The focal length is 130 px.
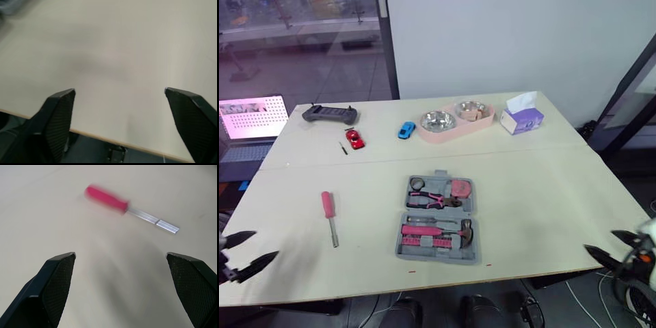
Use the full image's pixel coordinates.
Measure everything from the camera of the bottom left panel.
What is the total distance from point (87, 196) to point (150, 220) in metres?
0.126

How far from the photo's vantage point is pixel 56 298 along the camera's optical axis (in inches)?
2.61

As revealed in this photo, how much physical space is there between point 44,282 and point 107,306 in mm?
111

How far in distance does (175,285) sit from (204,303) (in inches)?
1.10

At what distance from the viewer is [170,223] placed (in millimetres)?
207

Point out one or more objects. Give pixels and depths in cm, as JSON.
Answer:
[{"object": "screwdriver", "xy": [128, 207], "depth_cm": 22.9}]

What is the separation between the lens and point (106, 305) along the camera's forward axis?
153mm

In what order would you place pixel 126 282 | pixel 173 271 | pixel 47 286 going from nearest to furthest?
pixel 47 286
pixel 173 271
pixel 126 282

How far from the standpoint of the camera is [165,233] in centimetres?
19.9

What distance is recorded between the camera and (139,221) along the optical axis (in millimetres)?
213

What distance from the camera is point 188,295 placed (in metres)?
0.073

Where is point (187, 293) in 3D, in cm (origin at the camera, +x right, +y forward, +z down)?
(4.4, 7.4, 2.6)

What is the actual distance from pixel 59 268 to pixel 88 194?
0.198 m

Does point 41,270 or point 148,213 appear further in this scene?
point 148,213

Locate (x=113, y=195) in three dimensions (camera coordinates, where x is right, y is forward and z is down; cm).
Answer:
(0.9, 22.8, -8.5)

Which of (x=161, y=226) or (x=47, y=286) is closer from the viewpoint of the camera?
(x=47, y=286)

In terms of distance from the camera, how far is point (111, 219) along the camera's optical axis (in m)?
0.223

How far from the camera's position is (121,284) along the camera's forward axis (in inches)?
6.57
